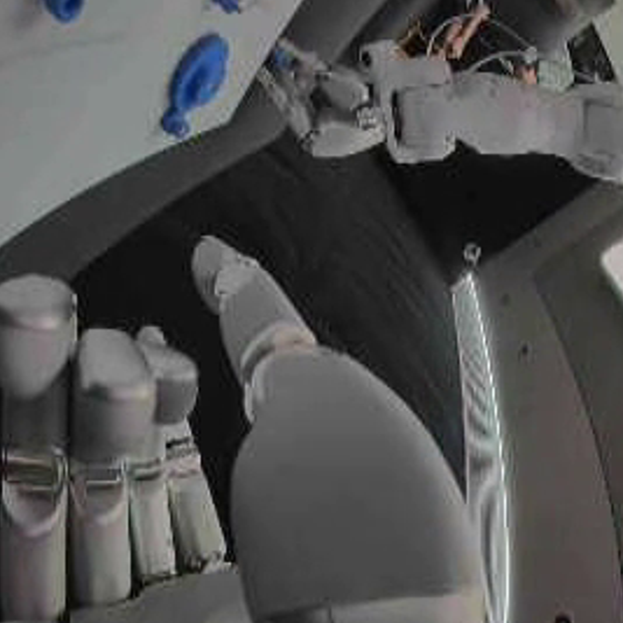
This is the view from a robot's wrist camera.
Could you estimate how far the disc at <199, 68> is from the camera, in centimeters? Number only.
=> 21.5
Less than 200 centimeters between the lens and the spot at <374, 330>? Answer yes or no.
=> Yes.
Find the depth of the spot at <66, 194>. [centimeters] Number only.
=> 17.7
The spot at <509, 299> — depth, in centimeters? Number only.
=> 232.0
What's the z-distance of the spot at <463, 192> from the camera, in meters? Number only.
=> 2.640
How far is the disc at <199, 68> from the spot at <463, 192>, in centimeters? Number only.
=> 289.0
